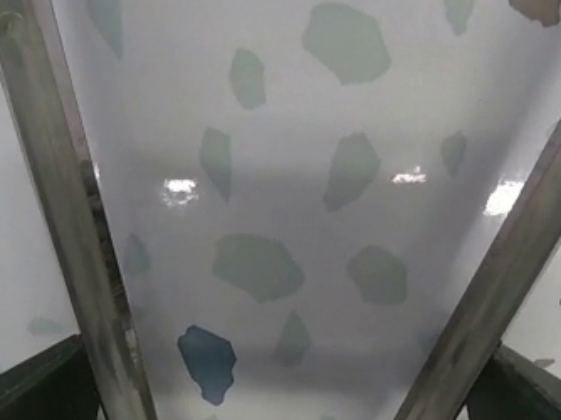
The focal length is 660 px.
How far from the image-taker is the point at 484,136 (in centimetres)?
13.0

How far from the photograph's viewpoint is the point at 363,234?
0.456 ft

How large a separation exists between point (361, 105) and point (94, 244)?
0.064m

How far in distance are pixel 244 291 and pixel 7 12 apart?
72 mm

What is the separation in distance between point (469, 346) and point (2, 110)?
0.364 ft

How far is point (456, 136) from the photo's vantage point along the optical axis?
13.0 cm

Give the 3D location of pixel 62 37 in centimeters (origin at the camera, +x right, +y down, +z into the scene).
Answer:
(-4.1, -3.2, 12.8)

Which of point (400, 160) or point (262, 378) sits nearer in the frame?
point (400, 160)

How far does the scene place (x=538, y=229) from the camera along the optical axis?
13.6 cm

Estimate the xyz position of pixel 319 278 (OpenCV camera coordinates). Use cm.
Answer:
(0.9, 1.5, 14.3)

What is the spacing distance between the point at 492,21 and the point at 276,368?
0.290ft

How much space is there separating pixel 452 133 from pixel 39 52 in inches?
3.22

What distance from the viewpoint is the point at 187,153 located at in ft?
0.441

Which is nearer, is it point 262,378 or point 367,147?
point 367,147

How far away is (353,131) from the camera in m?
0.131

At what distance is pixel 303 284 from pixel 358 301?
0.043 feet

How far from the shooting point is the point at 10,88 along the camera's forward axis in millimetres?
132

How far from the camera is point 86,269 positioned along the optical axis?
0.144 meters

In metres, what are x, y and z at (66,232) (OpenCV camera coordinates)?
(-0.045, 0.005, 0.142)

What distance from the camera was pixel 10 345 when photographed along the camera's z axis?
15.3 centimetres
